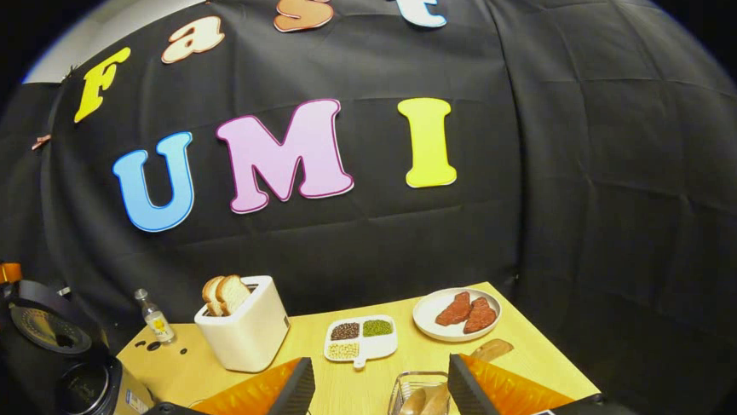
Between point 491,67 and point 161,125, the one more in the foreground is point 161,125.
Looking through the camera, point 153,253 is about 0.674 meters away.
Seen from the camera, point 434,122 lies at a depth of 0.830 meters.
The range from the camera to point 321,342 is 0.555 meters.
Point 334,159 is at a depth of 0.772 meters.
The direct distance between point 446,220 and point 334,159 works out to 0.407 meters.
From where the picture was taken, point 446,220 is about 0.857 meters away.
